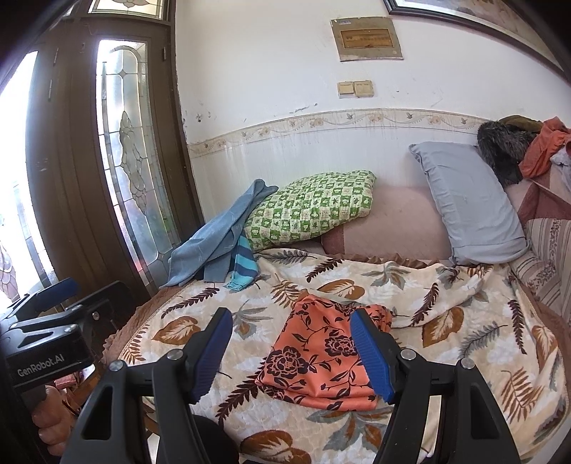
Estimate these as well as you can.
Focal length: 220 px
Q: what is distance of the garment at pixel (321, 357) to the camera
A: About 15.3 in
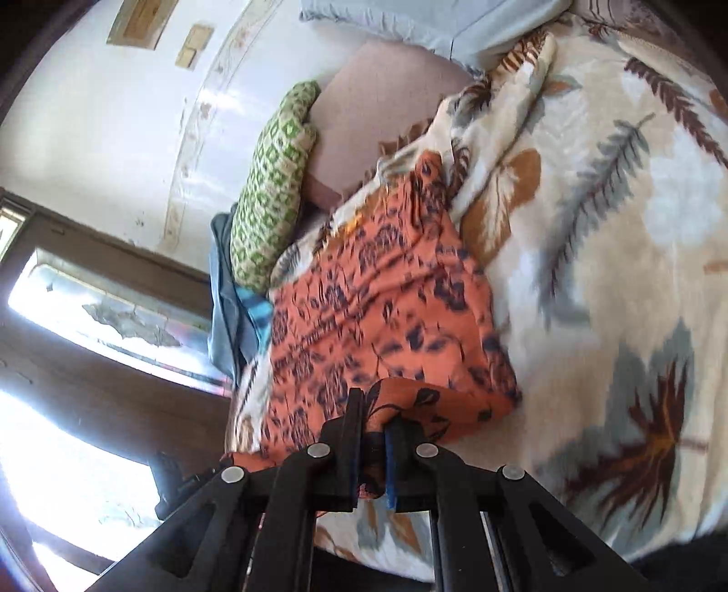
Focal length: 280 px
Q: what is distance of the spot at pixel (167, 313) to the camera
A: About 43.7 in
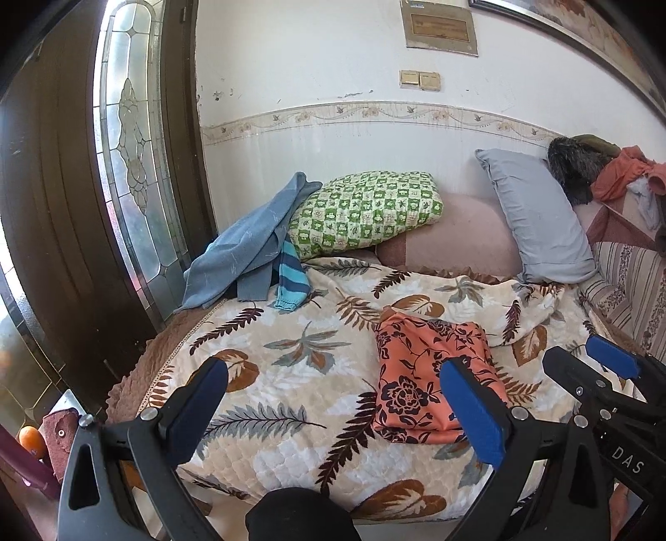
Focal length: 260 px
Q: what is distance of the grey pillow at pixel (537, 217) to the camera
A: About 25.3 in
